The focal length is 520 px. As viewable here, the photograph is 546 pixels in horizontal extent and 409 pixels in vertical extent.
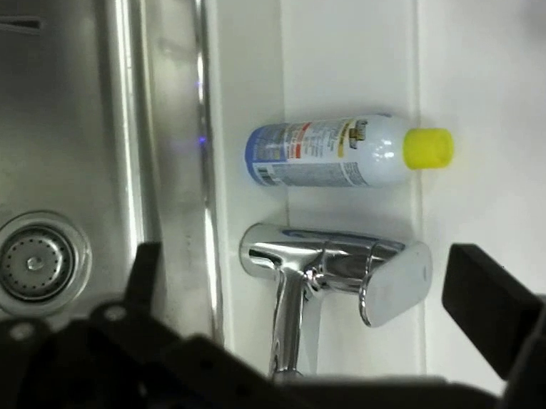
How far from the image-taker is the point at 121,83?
0.565 meters

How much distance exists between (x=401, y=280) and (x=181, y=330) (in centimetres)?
25.3

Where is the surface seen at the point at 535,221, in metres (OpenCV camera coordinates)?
(0.214, 0.014, 0.465)

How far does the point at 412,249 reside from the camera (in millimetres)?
462

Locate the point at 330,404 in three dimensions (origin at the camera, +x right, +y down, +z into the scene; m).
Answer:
(0.010, 0.034, 0.092)

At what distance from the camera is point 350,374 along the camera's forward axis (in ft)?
1.884

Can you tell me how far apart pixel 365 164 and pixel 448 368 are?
0.221m

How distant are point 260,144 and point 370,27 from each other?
0.497 feet

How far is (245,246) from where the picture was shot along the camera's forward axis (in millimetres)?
551

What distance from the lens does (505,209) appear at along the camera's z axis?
47.8cm

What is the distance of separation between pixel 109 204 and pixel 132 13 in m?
0.211

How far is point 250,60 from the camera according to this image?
1.817 feet

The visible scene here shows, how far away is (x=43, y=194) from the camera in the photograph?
55.8cm

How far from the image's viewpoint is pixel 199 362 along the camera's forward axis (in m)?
0.091

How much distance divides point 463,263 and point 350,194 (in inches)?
15.92

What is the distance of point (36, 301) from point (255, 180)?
277mm

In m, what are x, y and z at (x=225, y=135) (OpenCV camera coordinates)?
(-0.050, -0.073, 0.547)

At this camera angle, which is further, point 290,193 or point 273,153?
point 290,193

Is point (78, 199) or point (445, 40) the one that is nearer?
point (445, 40)

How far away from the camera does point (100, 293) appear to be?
0.588m
